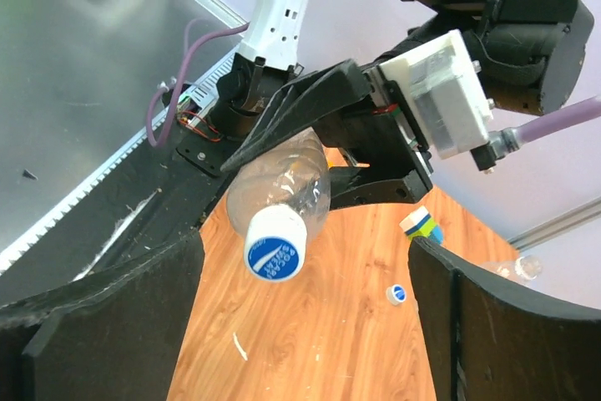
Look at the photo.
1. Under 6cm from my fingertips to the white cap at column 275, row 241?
Yes
